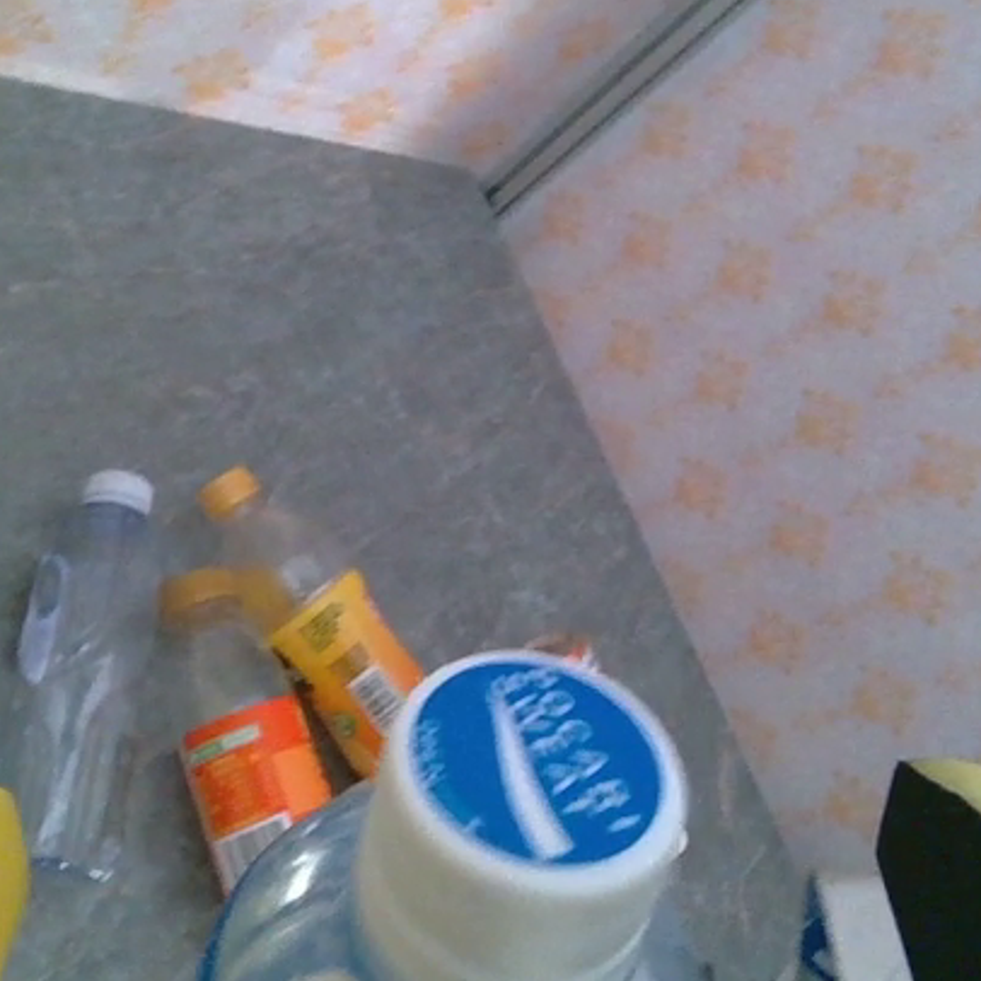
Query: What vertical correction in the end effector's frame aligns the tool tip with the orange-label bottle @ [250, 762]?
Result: Down: 230 mm.
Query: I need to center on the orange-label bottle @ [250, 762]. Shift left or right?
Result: Left.
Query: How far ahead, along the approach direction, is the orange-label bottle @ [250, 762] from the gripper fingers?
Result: Approx. 246 mm.
